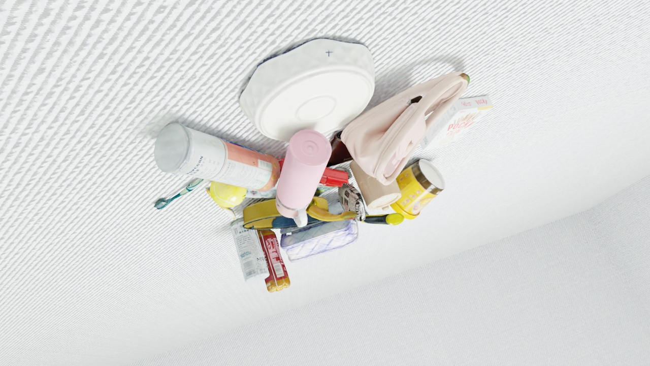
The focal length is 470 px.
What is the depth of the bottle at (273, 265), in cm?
113.1
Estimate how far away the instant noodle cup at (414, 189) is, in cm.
114.0
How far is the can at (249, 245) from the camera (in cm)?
109.0
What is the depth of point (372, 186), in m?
0.981
